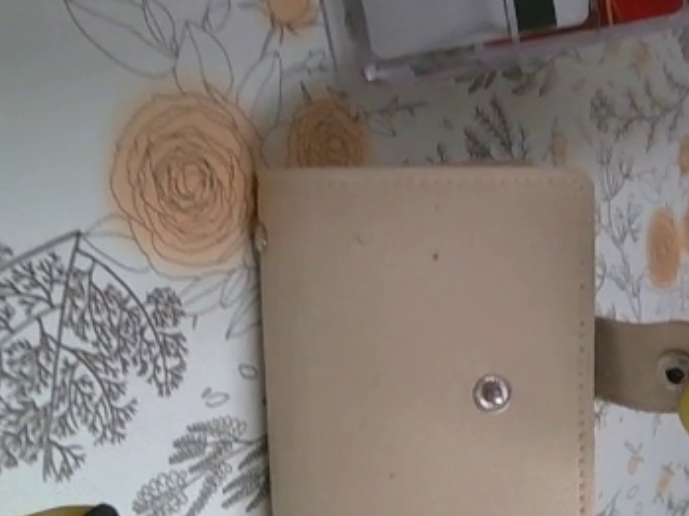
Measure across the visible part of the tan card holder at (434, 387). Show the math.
Actual span ≈ 9.1 cm
Edge pixels: (266, 396), (667, 377)
Apparent span = √((667 - 266)² + (396 - 377)²) = 401 px
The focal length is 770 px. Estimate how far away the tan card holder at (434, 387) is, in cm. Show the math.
Distance = focal length × actual span / apparent span = 770 × 9.1 / 401 = 17.5 cm
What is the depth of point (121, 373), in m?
0.16
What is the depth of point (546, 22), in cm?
19.8
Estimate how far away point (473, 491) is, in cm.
17.7
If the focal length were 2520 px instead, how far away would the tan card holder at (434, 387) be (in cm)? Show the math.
Distance = focal length × actual span / apparent span = 2520 × 9.1 / 401 = 57.2 cm
